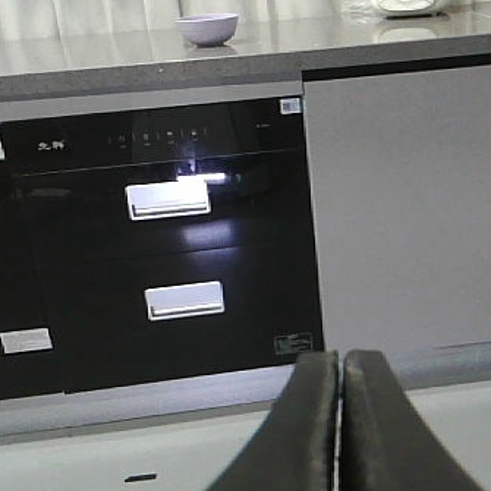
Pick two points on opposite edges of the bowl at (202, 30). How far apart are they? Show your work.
Real size ≈ 11.4 cm
Endpoints: (179, 30), (235, 30)
Size in pixels = 235 - 179 = 56 px
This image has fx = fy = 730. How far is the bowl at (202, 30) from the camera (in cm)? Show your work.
Depth = focal length * real size / size in pixels = 730 * 11.4 / 56 = 148.6 cm
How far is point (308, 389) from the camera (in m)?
0.103
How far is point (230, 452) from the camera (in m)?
1.580
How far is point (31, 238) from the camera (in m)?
1.499
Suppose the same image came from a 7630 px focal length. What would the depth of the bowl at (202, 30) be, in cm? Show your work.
Depth = focal length * real size / size in pixels = 7630 * 11.4 / 56 = 1553.2 cm
